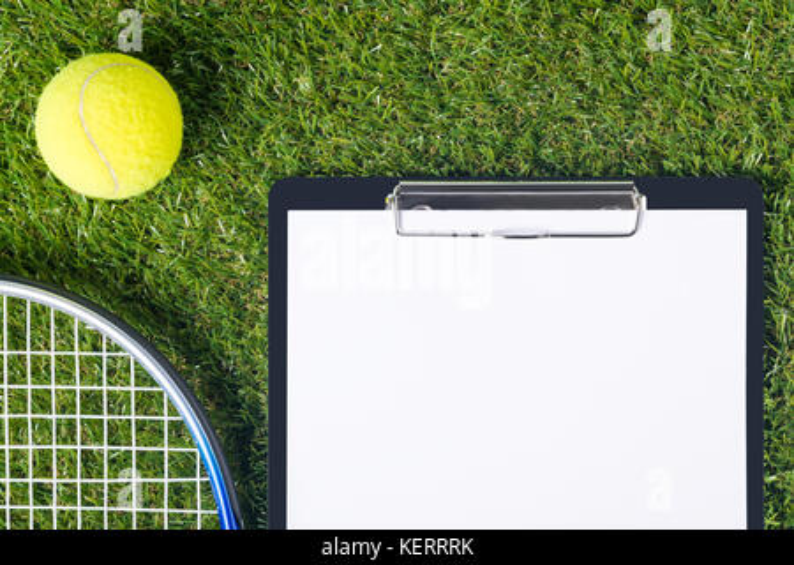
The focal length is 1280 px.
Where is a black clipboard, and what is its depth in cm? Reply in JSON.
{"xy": [382, 202], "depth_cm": 59.2}
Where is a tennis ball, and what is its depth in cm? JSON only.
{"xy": [108, 126], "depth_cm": 56.6}
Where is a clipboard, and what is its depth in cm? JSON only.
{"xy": [516, 352], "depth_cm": 58.8}
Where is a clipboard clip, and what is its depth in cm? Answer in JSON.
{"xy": [516, 209], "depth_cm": 58.5}
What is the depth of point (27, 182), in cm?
62.0
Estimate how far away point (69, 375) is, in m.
0.624
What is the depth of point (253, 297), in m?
0.615
